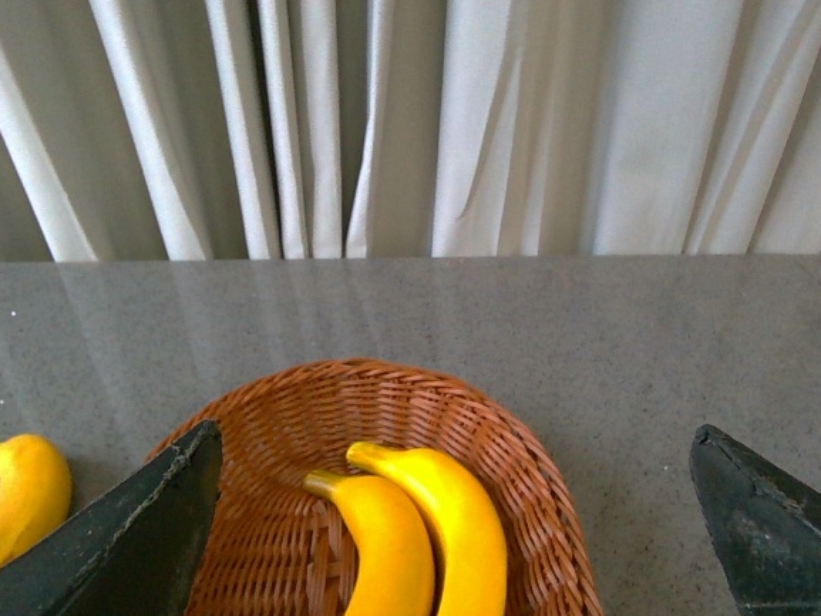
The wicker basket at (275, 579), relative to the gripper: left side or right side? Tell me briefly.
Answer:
From what I can see, left.
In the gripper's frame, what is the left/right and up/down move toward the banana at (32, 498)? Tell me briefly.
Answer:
You'd move 23.5 centimeters to the left and 19.6 centimeters down.
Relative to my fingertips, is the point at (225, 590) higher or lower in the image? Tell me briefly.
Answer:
In the image, the point at (225, 590) appears lower than the fingertips.
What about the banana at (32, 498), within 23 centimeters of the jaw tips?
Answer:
No
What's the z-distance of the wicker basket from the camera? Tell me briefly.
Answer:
31.6 centimeters or so.
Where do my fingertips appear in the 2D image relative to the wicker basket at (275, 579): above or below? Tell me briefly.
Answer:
In the 2D image, the fingertips are above the wicker basket at (275, 579).
